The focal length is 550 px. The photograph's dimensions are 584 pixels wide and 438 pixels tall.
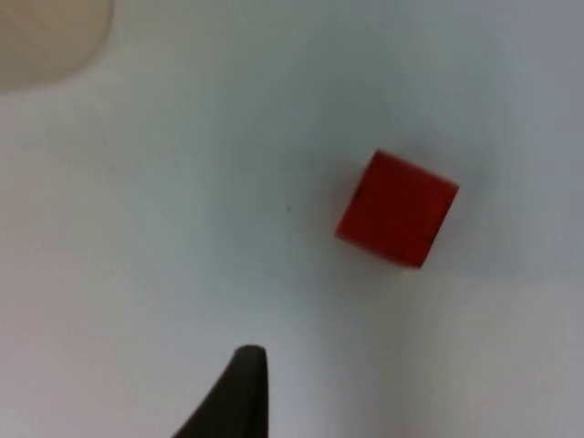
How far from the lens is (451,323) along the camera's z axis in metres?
0.339

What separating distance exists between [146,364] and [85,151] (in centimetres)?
14.0

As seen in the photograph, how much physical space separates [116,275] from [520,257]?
248mm

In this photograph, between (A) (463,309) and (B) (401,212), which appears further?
(A) (463,309)

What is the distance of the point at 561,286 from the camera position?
0.338m

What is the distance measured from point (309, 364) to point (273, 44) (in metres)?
0.202

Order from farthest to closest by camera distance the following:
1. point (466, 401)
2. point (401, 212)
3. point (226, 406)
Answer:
point (466, 401), point (401, 212), point (226, 406)

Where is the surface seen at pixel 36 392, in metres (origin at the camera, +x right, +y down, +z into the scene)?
(-0.156, 0.097, 0.346)

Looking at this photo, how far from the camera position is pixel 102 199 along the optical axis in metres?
0.352

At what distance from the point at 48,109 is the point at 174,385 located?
19.1 cm

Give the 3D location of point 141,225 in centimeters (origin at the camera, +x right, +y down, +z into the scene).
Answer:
(-9.4, -0.6, 35.0)

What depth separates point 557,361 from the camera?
13.22 inches

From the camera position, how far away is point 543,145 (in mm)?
344

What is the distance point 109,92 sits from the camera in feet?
1.169

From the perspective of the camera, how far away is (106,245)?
350mm

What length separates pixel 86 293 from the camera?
348mm

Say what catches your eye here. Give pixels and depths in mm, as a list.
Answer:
- red block (397, 208): 290 mm
- box (46, 36): 316 mm

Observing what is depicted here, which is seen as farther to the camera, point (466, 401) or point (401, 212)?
point (466, 401)
